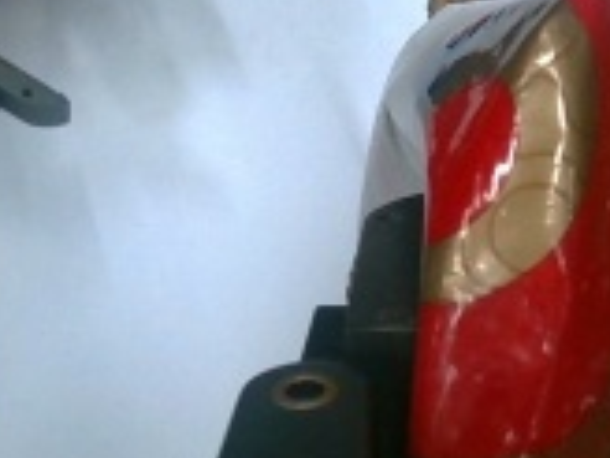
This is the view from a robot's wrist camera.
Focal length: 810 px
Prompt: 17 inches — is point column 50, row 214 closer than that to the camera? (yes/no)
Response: yes

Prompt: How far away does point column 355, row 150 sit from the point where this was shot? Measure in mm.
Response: 307 millimeters or so.

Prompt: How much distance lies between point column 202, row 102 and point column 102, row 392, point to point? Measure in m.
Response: I'd say 0.119 meters.

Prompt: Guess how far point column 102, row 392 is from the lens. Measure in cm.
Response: I'd estimate 28.3 centimeters.

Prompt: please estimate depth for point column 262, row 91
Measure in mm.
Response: 330 millimeters or so.

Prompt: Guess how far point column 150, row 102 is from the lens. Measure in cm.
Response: I'd estimate 33.8 centimeters.

